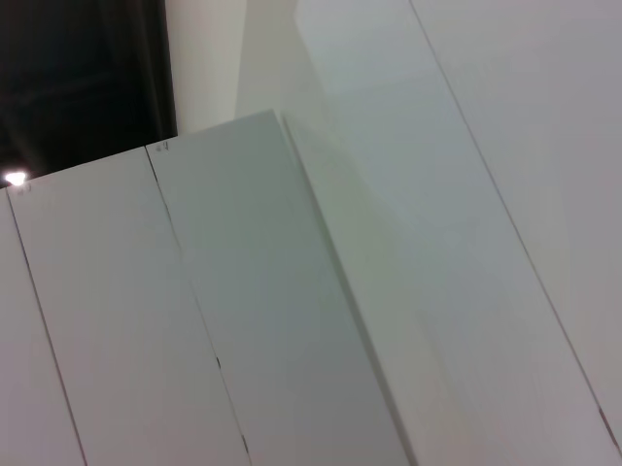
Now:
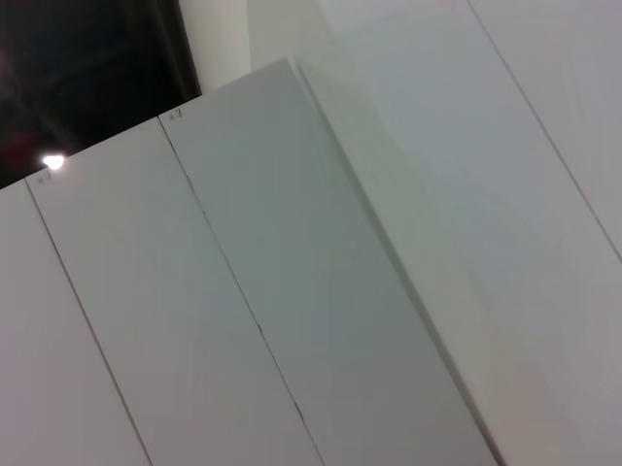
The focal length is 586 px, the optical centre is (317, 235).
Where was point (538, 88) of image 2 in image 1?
[498, 164]
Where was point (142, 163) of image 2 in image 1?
[123, 188]
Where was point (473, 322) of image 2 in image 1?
[420, 370]
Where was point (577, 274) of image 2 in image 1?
[516, 325]
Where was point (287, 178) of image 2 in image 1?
[260, 219]
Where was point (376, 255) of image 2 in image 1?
[335, 302]
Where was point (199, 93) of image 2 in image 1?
[176, 134]
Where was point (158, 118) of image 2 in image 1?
[145, 149]
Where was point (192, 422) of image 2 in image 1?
[137, 445]
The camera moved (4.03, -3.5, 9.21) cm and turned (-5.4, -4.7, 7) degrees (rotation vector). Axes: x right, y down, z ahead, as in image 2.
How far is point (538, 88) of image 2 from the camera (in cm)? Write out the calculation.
Match in image 1: (498, 164)
Lens distortion: small
With the camera's turn undone = (498, 164) rotated by (5.4, 4.7, -7) degrees = (542, 79)
Disparity in y = 79 - 88 = -9 px, too small to triangulate
Estimated depth: about 60.8 cm
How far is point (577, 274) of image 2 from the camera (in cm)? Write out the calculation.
Match in image 1: (516, 325)
Lens distortion: small
With the camera's turn undone = (516, 325) rotated by (5.4, 4.7, -7) degrees = (576, 243)
Disparity in y = 243 - 274 = -31 px
Pixels from centre = 243 - 235 = 8 px
Depth = (focal length * move down - pixels from centre * move ahead) / disparity = (586 * (-3.5) - 8 * 9.21) / (-31) = (-2051 - 73.68) / (-31) = -2124.68 / (-31) = 68.5 cm
